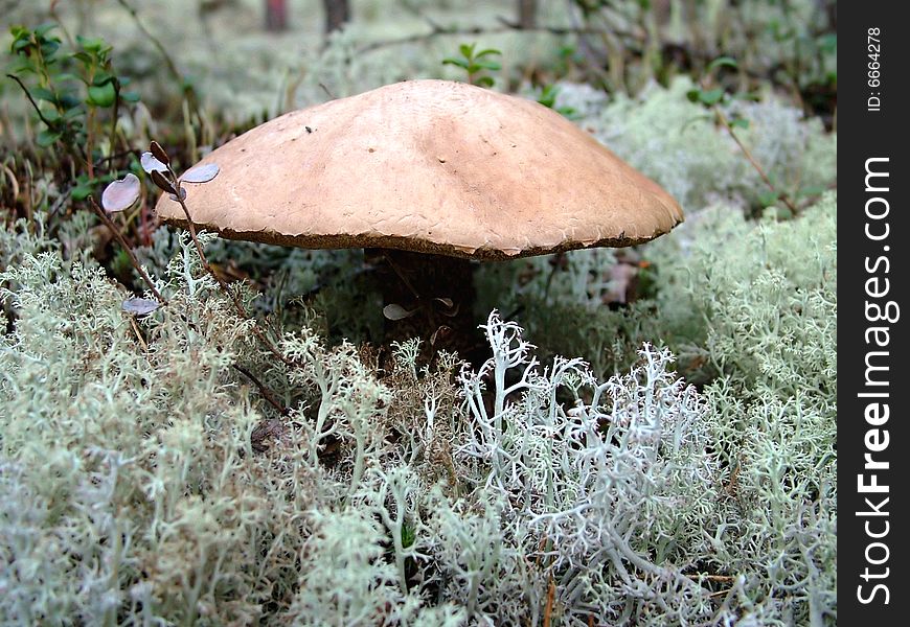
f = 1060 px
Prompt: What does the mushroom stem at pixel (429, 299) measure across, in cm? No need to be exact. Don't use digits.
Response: three centimetres

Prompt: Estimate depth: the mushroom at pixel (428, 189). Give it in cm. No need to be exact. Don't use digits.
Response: twenty-three centimetres

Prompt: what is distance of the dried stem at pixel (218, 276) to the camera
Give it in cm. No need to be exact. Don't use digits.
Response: twenty-five centimetres

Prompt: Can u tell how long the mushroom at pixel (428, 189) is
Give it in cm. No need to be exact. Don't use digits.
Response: twelve centimetres

